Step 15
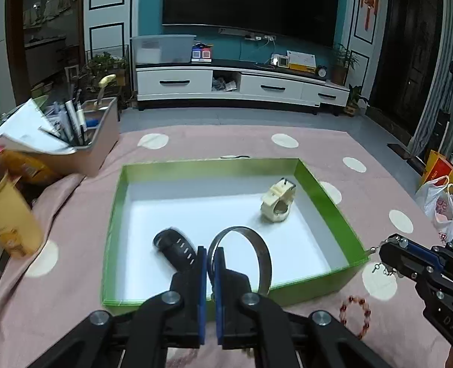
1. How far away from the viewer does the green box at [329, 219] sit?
~12 inches
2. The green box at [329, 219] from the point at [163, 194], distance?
~10 inches
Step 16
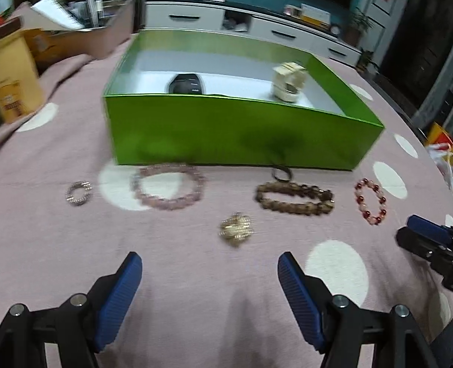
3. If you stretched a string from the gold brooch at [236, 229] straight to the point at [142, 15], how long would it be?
~78 inches
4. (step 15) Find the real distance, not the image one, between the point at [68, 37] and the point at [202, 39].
~102 inches
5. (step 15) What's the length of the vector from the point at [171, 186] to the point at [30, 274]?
~10 inches
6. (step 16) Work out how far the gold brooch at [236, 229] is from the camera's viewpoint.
~7 inches
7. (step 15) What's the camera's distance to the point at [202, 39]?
~69 inches
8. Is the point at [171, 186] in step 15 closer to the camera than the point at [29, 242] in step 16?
no
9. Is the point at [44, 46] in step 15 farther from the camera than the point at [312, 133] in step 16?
yes
